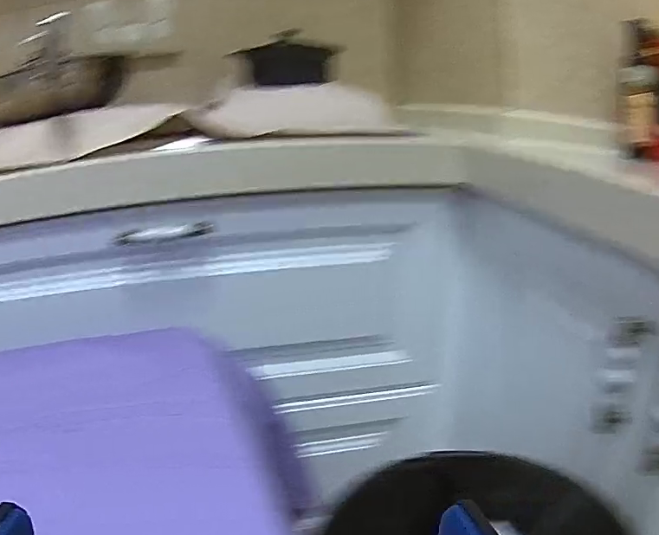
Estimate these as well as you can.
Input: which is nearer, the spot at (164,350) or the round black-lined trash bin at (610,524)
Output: round black-lined trash bin at (610,524)
